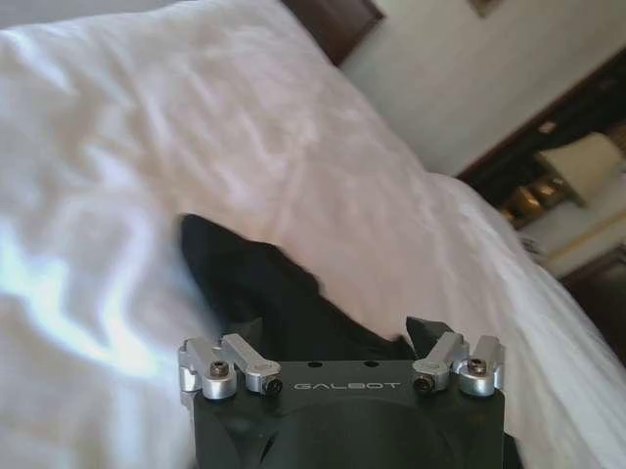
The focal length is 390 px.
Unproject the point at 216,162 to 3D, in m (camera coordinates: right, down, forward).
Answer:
(-0.105, -0.083, 0.411)

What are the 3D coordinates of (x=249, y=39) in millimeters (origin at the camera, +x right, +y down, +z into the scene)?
(-138, -425, 811)

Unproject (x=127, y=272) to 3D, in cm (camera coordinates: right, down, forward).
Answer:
(-12.2, 2.1, 25.1)

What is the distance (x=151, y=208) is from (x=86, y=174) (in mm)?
49

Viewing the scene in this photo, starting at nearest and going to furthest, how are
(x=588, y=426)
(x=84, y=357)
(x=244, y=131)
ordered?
(x=84, y=357) < (x=244, y=131) < (x=588, y=426)

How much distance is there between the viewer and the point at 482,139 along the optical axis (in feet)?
11.288

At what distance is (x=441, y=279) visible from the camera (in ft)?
2.423

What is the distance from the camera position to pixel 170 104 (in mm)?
416

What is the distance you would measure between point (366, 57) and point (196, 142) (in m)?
3.086

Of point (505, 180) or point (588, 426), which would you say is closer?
point (588, 426)

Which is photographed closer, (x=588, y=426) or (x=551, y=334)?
(x=588, y=426)

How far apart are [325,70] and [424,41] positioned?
235.1 centimetres

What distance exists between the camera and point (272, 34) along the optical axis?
0.955 meters

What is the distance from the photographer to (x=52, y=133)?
0.270 m

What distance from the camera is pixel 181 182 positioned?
34.9cm

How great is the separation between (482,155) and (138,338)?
371.2 cm

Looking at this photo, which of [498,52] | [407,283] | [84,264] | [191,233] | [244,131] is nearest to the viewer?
[84,264]

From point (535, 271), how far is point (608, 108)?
8.357 ft

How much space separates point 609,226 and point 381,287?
223.6 centimetres

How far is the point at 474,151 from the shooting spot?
3507 mm

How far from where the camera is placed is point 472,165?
3500 mm

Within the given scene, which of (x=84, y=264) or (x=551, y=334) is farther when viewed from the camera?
(x=551, y=334)

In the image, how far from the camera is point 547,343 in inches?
37.26
